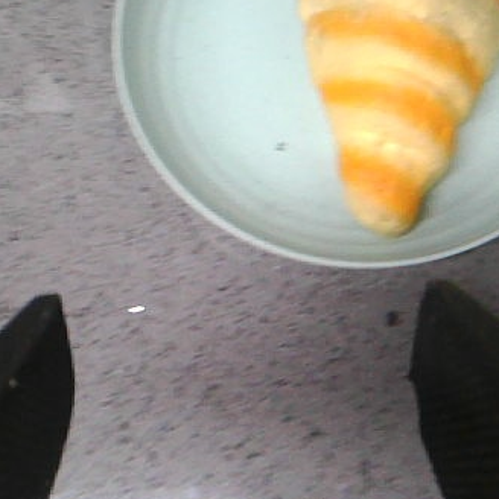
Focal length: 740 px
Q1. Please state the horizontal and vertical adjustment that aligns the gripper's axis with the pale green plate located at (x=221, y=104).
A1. Aligning the claw with the pale green plate located at (x=221, y=104) in the end effector's frame takes 0.8 cm left and 2.6 cm down.

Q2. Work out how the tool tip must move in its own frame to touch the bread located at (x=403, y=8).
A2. The move is 6.1 cm right, 2.0 cm up and 17.8 cm forward.

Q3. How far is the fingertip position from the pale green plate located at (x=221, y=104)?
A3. Something like 20.6 cm.

